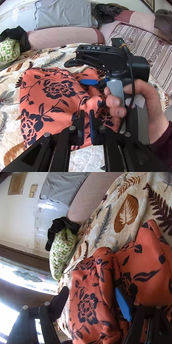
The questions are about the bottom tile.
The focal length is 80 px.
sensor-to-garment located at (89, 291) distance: 147 mm
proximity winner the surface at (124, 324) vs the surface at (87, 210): The surface at (124, 324)
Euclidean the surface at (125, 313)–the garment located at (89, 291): 93 mm
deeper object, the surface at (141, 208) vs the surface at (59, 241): The surface at (59, 241)
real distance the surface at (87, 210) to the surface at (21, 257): 1344 mm
